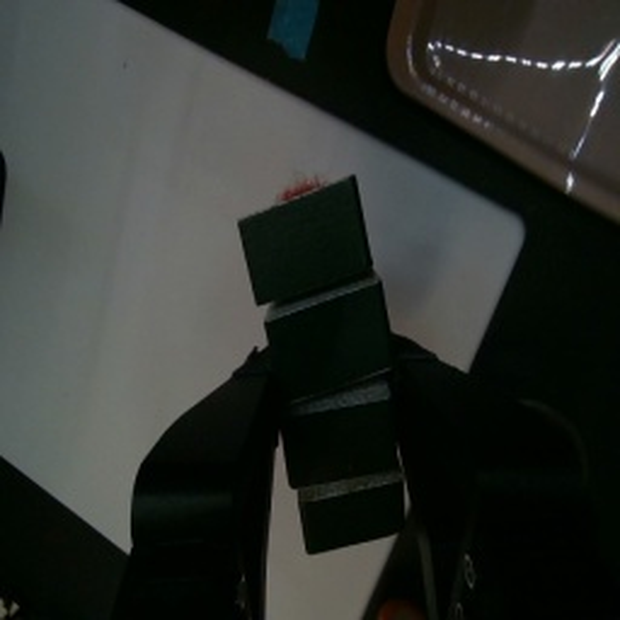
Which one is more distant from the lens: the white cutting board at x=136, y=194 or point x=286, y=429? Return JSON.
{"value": "white cutting board at x=136, y=194"}
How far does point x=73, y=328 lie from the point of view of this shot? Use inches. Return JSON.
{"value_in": 11.3}
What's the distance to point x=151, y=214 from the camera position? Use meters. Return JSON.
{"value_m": 0.258}
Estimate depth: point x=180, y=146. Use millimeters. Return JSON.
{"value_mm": 246}
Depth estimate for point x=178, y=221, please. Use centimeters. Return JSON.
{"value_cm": 25.3}
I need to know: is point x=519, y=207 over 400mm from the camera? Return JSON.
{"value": false}
